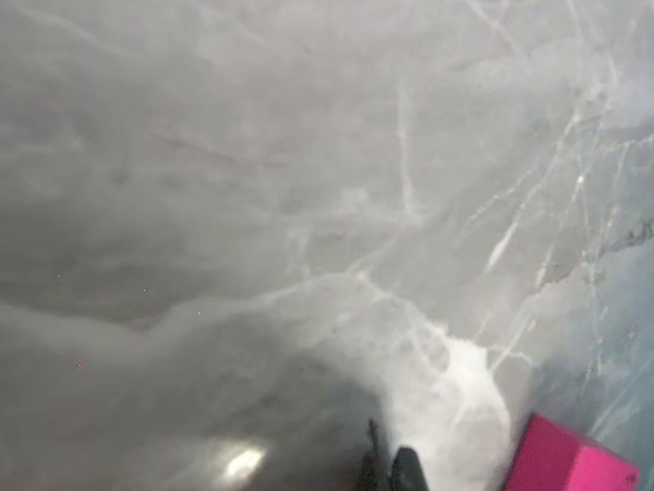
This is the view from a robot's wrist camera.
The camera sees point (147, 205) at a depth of 0.08m.
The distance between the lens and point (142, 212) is 0.08m.
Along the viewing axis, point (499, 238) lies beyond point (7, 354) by 0.03m.
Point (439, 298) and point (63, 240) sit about 0.07m from each other.
